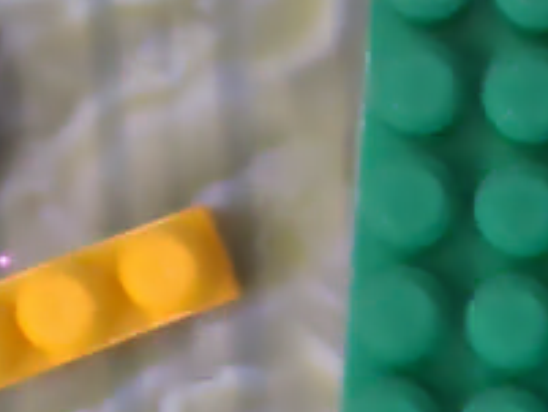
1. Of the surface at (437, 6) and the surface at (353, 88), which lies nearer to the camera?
the surface at (437, 6)
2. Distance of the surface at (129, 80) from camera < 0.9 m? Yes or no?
yes
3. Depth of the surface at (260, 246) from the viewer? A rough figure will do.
0.40 m
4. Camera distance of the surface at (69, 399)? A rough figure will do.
0.40 m
